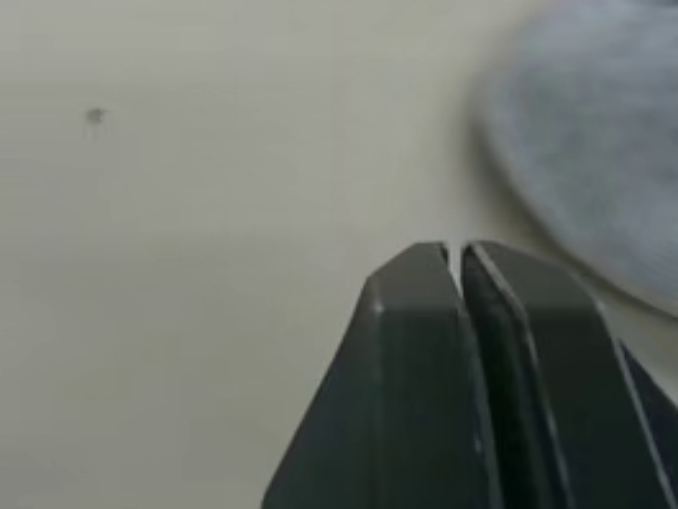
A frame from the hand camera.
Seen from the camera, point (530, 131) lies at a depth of 16.3cm.
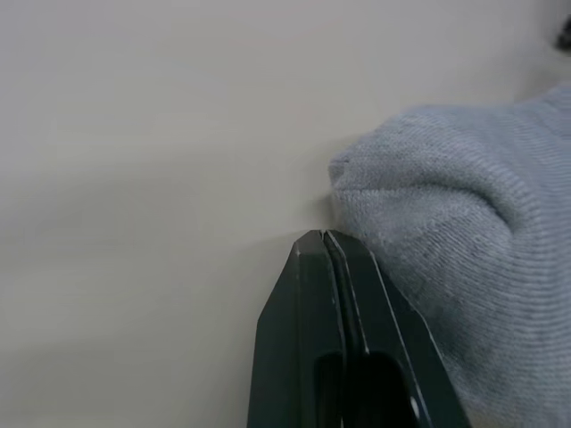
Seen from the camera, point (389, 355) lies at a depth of 5.6cm.
